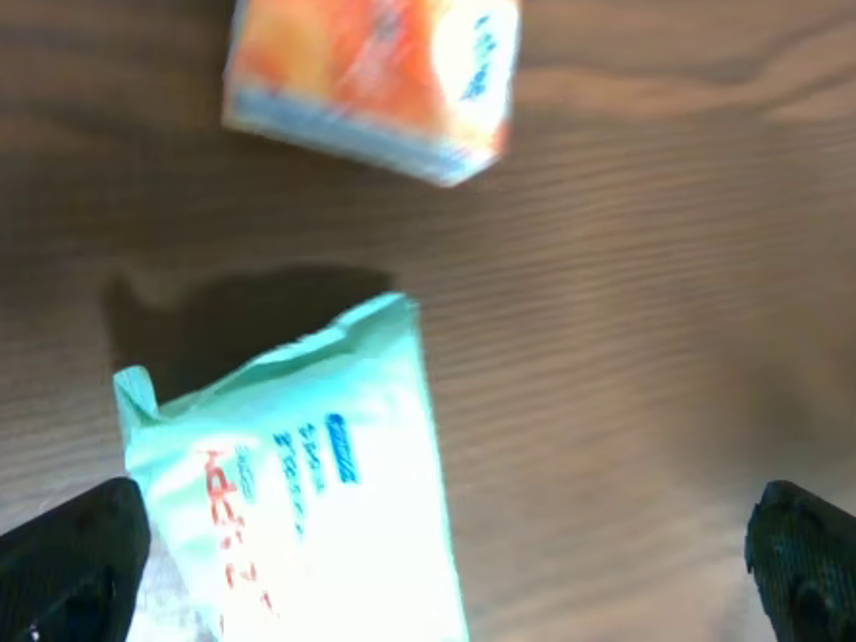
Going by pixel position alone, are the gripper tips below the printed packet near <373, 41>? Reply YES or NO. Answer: YES
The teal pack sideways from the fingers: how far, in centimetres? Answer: 3 centimetres left
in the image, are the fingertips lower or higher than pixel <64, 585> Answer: higher
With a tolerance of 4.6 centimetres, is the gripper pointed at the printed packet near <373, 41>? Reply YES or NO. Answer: NO
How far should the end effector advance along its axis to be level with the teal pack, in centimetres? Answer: approx. 4 centimetres
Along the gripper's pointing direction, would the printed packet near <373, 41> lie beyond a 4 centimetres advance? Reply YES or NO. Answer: YES
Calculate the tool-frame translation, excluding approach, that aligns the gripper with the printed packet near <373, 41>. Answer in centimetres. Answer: 2 centimetres left / 6 centimetres up
